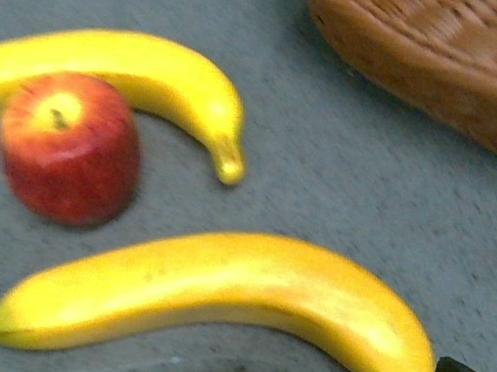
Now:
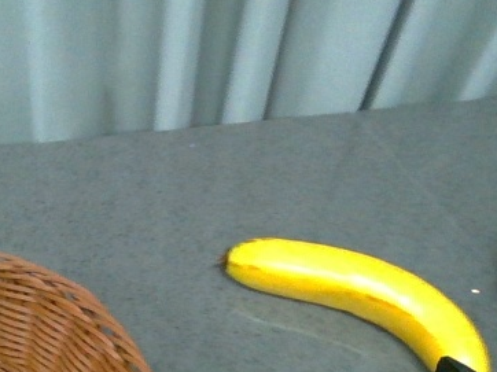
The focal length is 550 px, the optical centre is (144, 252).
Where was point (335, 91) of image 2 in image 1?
out of view
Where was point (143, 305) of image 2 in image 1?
out of view
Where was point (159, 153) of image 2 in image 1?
out of view
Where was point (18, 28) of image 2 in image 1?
out of view
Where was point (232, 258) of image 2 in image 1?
out of view
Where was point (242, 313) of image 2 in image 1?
out of view
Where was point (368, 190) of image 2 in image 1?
out of view
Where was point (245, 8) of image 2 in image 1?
out of view
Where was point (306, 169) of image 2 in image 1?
out of view
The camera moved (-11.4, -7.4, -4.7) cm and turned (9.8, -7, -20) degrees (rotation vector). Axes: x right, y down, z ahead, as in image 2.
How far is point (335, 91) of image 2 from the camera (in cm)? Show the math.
Match in image 1: out of view, so can't triangulate
Depth by eye: about 58.0 cm
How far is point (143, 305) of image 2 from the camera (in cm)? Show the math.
Match in image 1: out of view, so can't triangulate
Depth by eye: about 38.8 cm
